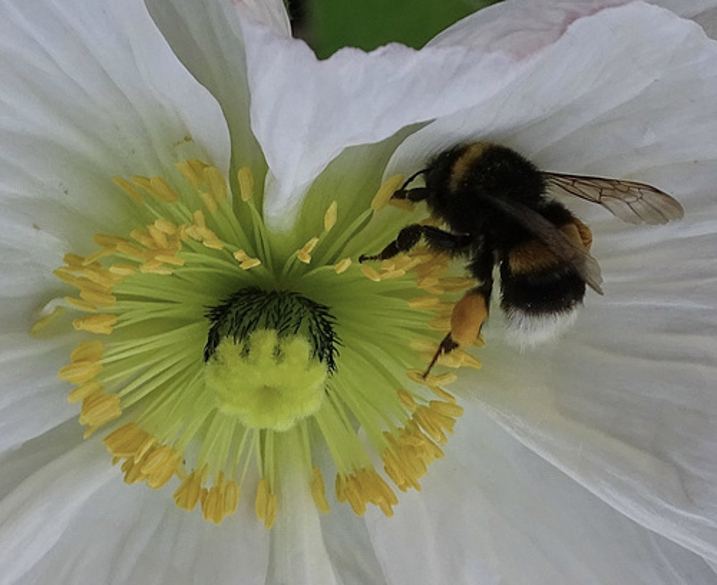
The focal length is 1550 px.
For the log: distance between the green pistil at pixel (267, 380) and the bumblebee at pixel (516, 237)?
0.028m
